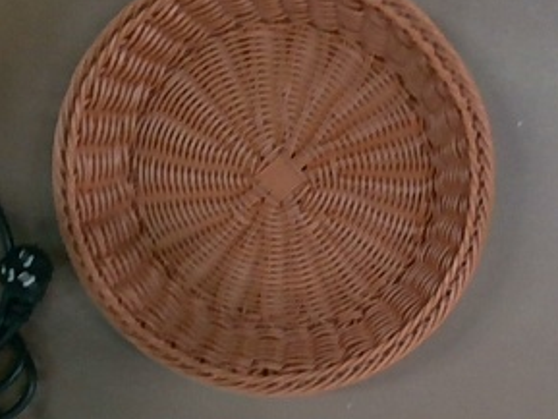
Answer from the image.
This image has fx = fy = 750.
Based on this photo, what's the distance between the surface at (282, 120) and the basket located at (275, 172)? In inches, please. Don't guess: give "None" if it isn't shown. 1.5 inches
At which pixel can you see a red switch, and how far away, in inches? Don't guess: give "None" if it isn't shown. None
